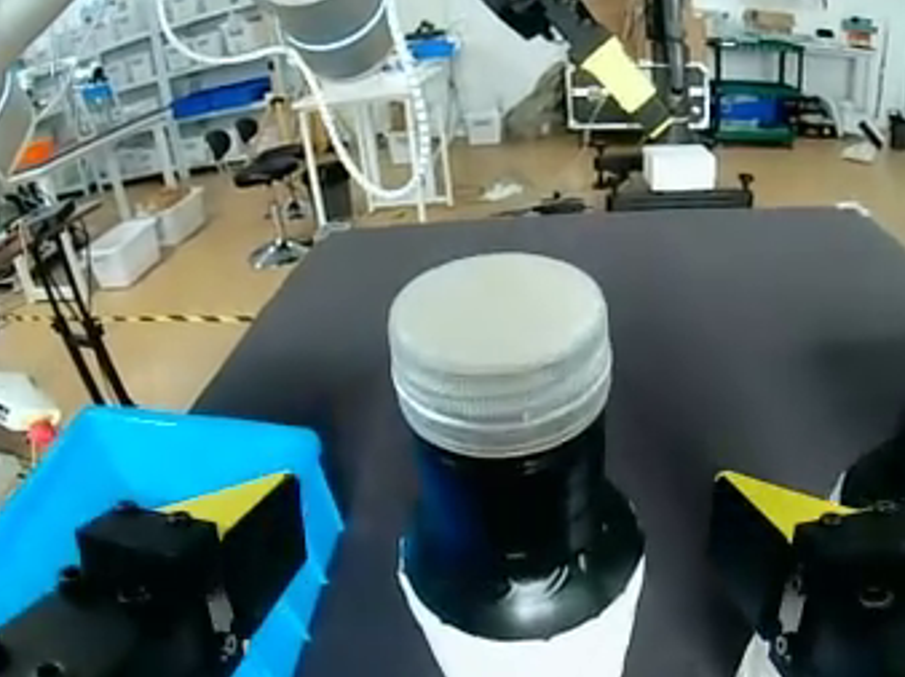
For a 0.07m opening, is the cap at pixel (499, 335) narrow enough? yes
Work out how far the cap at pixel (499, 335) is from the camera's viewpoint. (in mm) 90mm
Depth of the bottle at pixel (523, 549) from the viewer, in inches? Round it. 4in
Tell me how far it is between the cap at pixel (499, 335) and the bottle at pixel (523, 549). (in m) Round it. 0.04m
